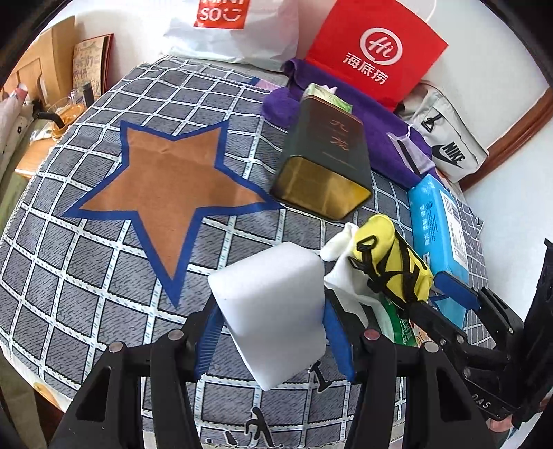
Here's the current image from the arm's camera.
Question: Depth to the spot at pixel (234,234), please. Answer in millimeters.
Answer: about 171 mm

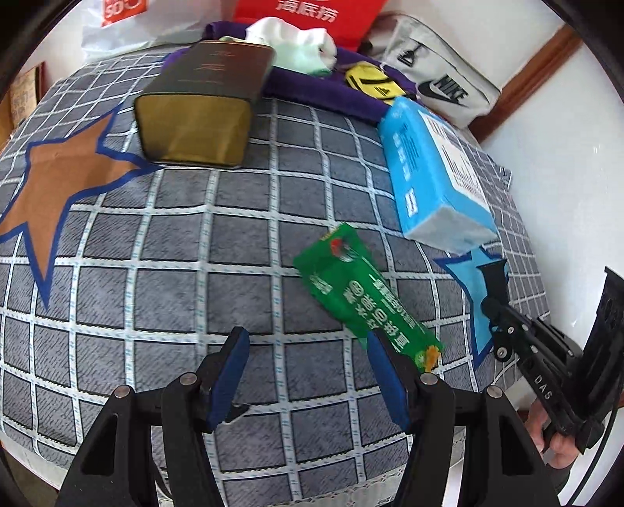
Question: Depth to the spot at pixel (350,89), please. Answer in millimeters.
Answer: about 198 mm

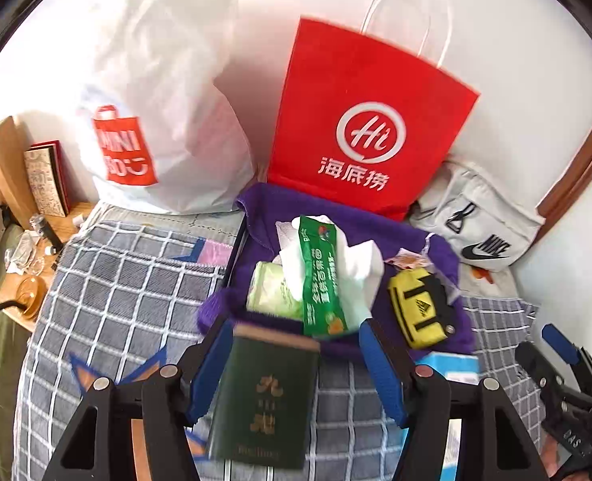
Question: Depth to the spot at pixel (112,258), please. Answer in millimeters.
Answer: about 254 mm

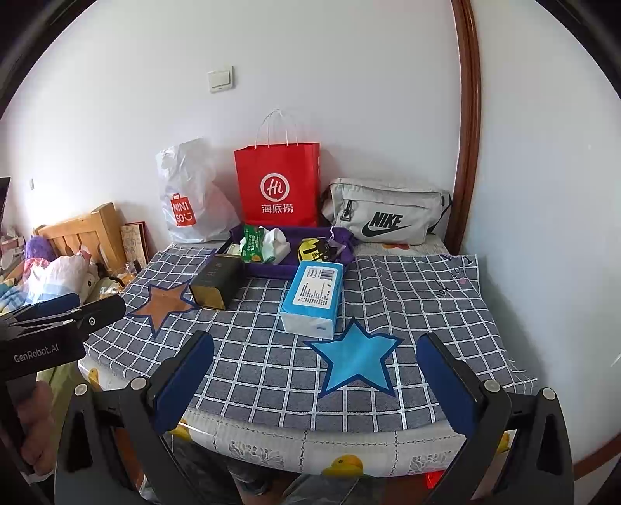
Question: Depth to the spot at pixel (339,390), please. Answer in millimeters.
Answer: about 314 mm

